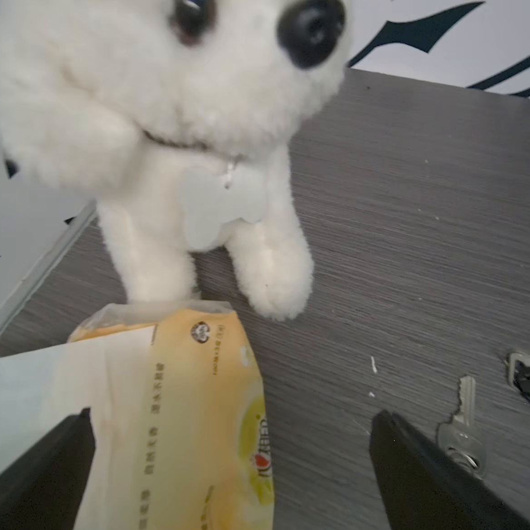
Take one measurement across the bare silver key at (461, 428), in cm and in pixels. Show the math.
True size ≈ 2.2 cm
Edge pixels: (437, 432), (474, 426)
Size in the image = √((474 - 437)² + (432 - 426)²) = 37 px
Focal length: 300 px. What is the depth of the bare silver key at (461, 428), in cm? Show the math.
Depth = focal length × true size / size in the image = 300 × 2.2 / 37 = 17.8 cm
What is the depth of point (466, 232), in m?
0.255
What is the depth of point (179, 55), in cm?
10.4
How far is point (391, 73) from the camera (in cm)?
43.0
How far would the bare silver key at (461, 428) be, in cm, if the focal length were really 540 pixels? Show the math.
Depth = focal length × true size / size in the image = 540 × 2.2 / 37 = 32.1 cm
